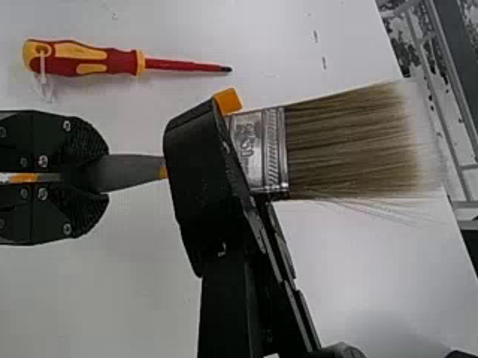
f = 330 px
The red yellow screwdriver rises 32 mm from the tabletop.
